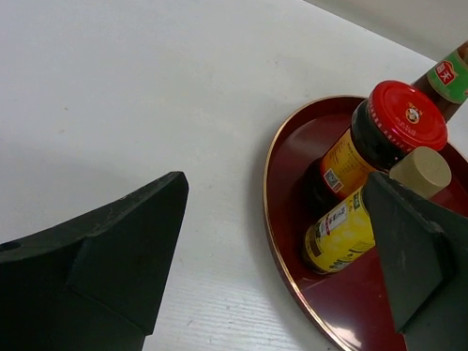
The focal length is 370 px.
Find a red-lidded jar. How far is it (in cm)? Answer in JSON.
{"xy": [397, 120], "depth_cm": 25.6}
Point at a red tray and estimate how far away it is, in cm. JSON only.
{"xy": [344, 302], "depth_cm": 30.8}
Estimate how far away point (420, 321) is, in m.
0.089
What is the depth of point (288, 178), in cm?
35.9
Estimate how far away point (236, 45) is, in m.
0.449
